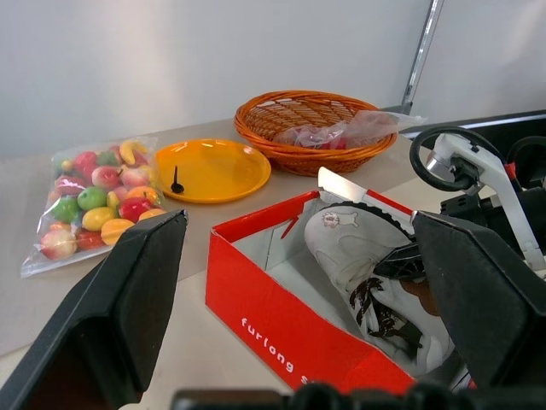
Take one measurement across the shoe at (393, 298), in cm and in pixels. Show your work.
True size ≈ 13.7 cm
Opposite edges: (336, 205), (435, 367)
Size in pixels = √((435 − 336)² + (367 − 205)²) = 190 px
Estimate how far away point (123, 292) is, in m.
0.062
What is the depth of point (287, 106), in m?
0.606
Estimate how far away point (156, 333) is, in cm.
7.6
